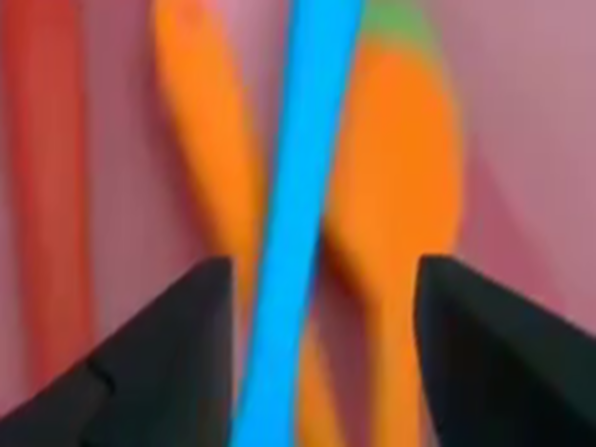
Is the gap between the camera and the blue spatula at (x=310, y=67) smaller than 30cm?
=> Yep
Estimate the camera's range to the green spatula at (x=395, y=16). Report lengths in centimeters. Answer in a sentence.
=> Relative to the camera, the green spatula at (x=395, y=16) sits at a depth of 19.3cm.
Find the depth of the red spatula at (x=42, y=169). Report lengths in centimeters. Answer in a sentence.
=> The red spatula at (x=42, y=169) is at a depth of 16.1cm.
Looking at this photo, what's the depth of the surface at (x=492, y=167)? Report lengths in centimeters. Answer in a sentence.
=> The surface at (x=492, y=167) lies at roughly 22.0cm from the camera.
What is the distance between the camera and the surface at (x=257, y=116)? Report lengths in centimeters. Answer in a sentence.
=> From where the picture was taken, the surface at (x=257, y=116) is about 17.3cm away.
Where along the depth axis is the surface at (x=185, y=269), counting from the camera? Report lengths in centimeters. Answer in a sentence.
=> The photo places the surface at (x=185, y=269) at a depth of 17.9cm.
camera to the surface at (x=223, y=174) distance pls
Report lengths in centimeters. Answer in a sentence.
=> The z-distance from the camera to the surface at (x=223, y=174) is 16.4cm.
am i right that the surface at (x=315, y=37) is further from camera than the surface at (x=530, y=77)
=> Nope
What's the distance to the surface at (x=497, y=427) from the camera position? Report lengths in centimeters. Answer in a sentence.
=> From the lens, the surface at (x=497, y=427) is about 8.4cm away.
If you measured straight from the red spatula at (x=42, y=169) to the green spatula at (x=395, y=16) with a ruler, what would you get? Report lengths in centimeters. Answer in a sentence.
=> The red spatula at (x=42, y=169) and the green spatula at (x=395, y=16) sit about 8.8cm from each other.
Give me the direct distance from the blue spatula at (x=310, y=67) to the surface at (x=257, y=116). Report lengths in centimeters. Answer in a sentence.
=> The distance separating the blue spatula at (x=310, y=67) and the surface at (x=257, y=116) is roughly 1.5cm.
